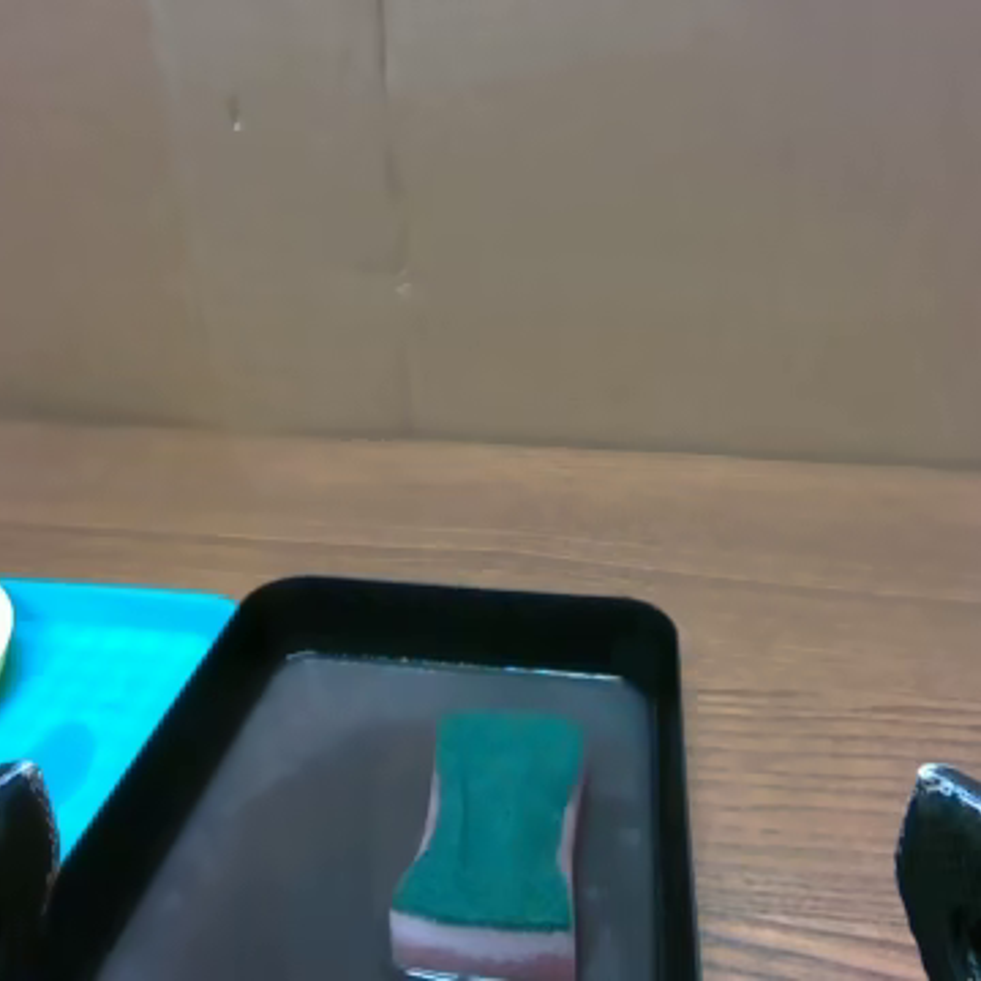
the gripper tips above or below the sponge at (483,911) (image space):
Above.
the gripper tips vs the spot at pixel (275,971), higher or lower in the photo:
Higher.
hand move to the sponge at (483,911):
0.003 metres to the right, 0.149 metres down and 0.111 metres forward.
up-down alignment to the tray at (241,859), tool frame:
0.176 metres down.
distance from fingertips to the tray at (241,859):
0.248 metres.
